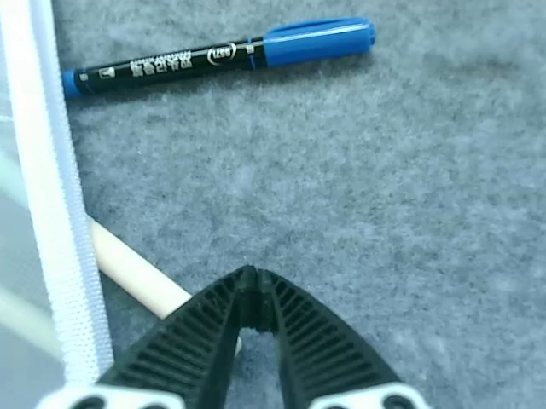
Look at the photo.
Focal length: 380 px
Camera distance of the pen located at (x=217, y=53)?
about 142 mm
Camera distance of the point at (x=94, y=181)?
about 150 mm
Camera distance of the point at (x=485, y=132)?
about 138 mm
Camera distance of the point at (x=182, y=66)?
about 144 mm
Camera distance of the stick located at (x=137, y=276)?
about 132 mm
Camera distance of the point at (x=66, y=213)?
about 123 mm
